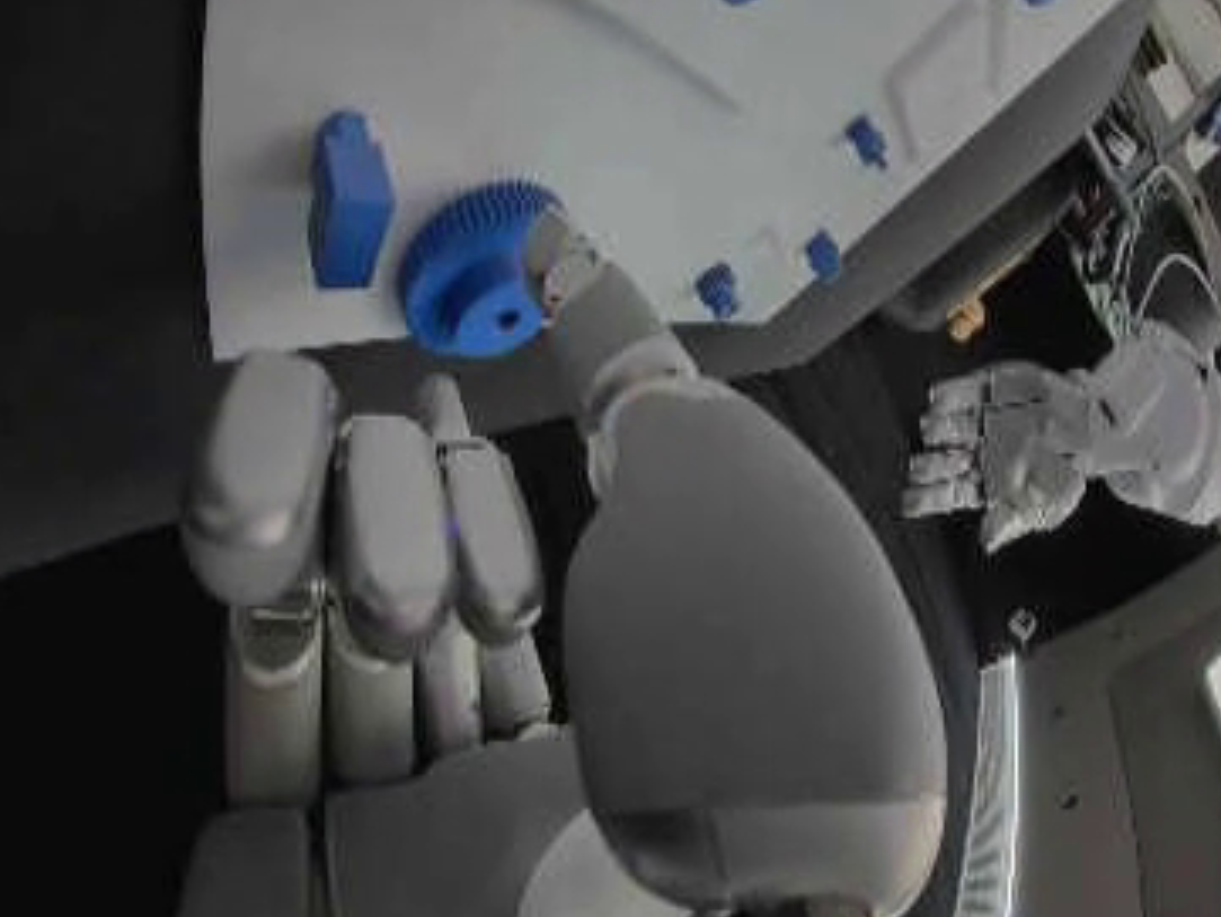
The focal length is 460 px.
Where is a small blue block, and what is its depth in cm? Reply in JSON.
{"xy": [353, 204], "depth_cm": 7.4}
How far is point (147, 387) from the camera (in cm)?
12.6
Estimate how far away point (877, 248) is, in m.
0.35
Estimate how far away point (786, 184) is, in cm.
18.5
